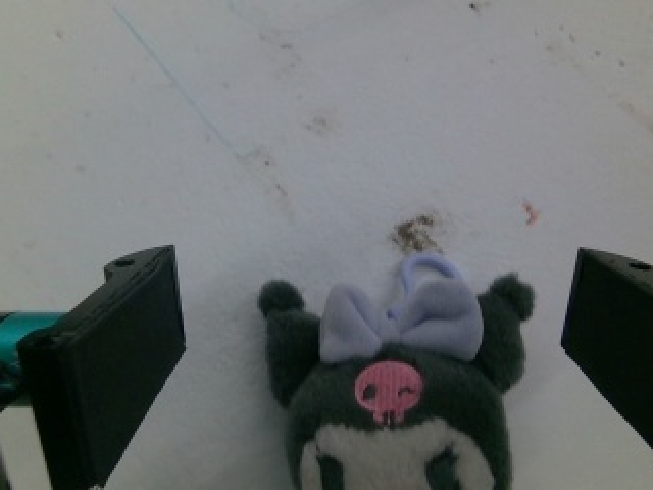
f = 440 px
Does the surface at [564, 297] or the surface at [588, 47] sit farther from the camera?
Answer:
The surface at [588, 47].
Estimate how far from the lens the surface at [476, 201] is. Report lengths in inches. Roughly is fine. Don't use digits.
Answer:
Eight inches.
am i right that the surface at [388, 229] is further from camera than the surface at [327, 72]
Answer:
No.
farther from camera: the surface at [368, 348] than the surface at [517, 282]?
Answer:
No.
